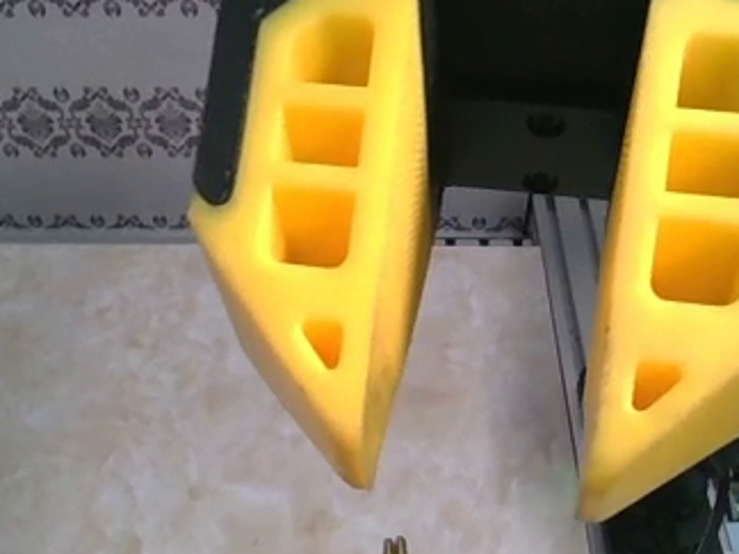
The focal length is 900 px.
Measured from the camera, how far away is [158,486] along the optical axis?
596 mm

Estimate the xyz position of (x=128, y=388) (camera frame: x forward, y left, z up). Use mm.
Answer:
(658, 176, -82)

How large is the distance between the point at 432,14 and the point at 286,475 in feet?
1.626

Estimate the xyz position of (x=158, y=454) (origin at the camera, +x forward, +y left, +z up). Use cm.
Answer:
(61.5, 14.5, -12.3)

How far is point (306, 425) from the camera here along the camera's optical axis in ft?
0.374

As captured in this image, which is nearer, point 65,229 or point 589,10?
point 589,10

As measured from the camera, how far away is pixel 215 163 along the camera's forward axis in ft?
0.380

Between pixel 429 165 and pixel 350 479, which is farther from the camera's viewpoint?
pixel 429 165

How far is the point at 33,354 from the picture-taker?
0.686m

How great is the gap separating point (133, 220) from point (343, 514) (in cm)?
40.6

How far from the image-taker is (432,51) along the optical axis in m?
0.143

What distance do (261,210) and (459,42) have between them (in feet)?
0.186

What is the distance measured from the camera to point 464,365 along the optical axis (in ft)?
2.196

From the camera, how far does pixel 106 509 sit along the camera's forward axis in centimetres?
58.3

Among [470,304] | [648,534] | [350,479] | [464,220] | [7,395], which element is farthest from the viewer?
[464,220]

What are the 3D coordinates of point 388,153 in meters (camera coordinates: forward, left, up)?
(0.113, -0.002, 0.015)

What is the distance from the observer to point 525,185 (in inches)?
6.74

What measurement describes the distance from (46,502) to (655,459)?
560 mm

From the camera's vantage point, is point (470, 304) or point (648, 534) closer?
point (648, 534)

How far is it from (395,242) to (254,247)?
0.019 metres

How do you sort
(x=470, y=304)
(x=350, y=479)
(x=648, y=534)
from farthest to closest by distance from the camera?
(x=470, y=304) > (x=648, y=534) > (x=350, y=479)

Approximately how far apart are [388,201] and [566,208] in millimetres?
711

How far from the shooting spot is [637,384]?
0.102 m
